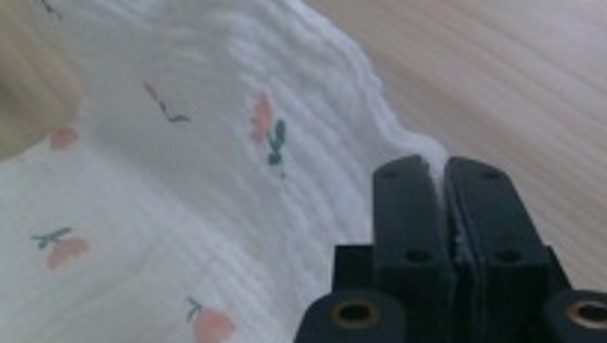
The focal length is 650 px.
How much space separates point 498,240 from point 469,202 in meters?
0.012

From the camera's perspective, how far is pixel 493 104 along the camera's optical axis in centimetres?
27.3

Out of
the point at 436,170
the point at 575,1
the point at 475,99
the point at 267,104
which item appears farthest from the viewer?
the point at 575,1

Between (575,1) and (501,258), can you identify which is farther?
(575,1)

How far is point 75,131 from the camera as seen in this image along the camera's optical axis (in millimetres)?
330

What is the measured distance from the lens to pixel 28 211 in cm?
30.1

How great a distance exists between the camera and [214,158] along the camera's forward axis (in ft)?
0.776

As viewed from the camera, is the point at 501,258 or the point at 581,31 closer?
the point at 501,258

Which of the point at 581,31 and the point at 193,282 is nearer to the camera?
the point at 193,282

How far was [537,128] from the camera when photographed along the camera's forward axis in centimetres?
25.7

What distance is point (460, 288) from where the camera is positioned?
81mm

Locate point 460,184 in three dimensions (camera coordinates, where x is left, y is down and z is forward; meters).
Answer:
(-0.024, 0.002, 0.096)

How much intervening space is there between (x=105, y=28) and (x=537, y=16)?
196 mm

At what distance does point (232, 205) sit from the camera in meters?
0.246

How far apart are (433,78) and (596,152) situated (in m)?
0.082

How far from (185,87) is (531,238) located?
16.4 centimetres

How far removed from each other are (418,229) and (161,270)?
19.3cm

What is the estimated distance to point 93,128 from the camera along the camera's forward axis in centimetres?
31.6

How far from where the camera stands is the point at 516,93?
0.273 m

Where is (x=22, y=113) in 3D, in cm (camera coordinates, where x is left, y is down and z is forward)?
(14.4, -3.0, 35.3)

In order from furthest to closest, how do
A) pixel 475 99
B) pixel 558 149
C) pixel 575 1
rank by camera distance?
pixel 575 1 → pixel 475 99 → pixel 558 149

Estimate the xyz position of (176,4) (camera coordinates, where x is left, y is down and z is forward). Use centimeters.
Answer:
(3.9, -5.2, 20.7)

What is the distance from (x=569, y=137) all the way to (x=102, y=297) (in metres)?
0.195
